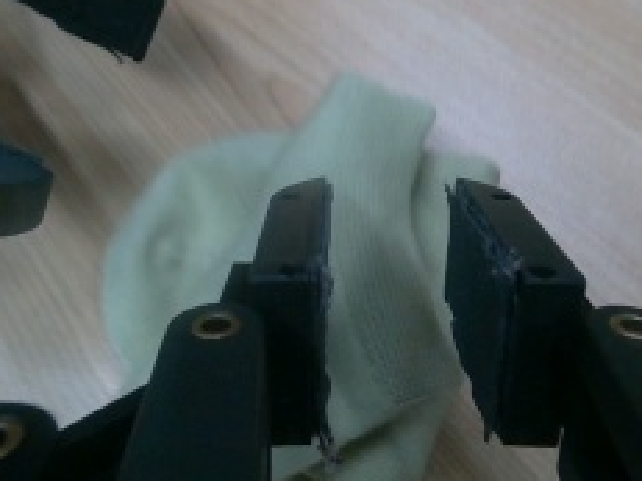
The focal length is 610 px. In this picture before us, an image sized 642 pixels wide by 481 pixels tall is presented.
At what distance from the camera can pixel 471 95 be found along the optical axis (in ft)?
0.514

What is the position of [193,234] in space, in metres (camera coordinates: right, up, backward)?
(-0.029, 0.001, -0.138)

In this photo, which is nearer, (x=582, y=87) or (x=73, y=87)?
(x=582, y=87)

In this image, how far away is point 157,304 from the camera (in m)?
0.130

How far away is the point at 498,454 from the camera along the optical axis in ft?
0.400

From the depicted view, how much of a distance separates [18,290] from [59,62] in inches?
2.87

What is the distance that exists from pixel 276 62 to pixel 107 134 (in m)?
0.052

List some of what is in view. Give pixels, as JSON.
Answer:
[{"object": "sock", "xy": [368, 218]}]

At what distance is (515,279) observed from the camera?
0.071 meters

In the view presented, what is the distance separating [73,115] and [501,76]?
0.120 metres

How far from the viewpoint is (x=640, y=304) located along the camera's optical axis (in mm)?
130

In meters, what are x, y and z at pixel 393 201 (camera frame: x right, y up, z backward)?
(0.013, 0.007, -0.112)

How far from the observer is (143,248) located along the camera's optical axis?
137 millimetres

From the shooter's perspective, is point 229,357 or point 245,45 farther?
point 245,45

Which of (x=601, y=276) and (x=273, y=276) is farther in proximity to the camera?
(x=601, y=276)

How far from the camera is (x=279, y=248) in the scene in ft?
0.252

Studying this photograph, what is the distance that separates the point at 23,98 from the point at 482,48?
13.4cm

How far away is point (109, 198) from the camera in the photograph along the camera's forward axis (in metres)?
0.159
